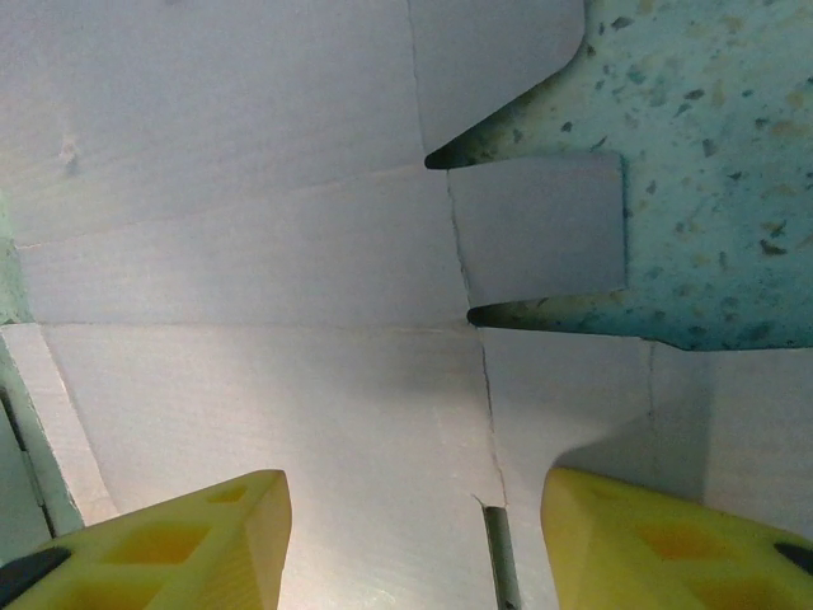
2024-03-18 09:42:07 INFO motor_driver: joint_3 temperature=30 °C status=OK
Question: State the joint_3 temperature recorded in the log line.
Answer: 30 °C

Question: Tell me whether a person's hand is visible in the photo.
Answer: No, none is visible.

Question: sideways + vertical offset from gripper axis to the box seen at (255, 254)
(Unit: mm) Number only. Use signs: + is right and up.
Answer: [-43, 26]

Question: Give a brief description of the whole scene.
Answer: A creased, pale grey sheet of what looks like flattened cardboard, with cut flaps, lies on a speckled teal-green surface. Two yellow gripper fingers reach in from the bottom of the view, and the light is brighter near the bottom.

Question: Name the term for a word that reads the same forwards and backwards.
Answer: A palindrome

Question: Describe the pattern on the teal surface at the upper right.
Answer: It is speckled with scattered dark and tan flecks.

